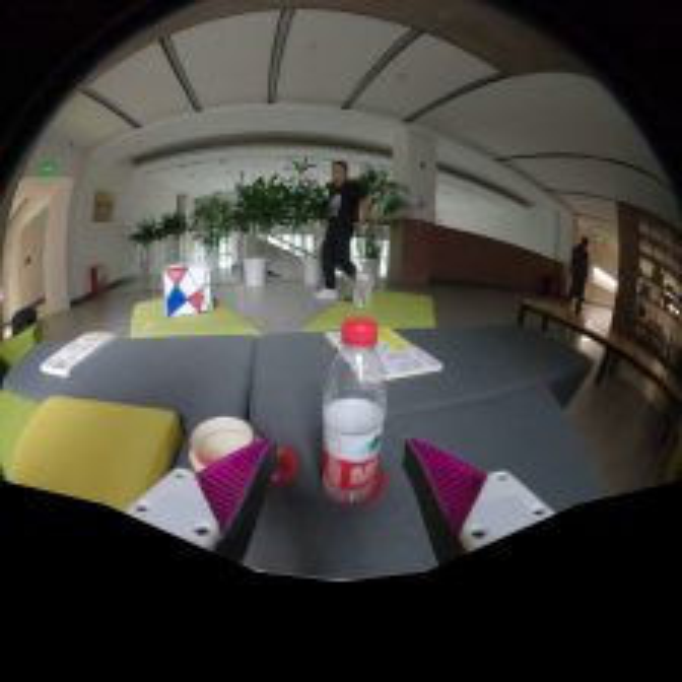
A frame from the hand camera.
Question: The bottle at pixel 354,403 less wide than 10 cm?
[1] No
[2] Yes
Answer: [2]

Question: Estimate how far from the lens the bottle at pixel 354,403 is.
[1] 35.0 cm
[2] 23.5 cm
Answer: [2]

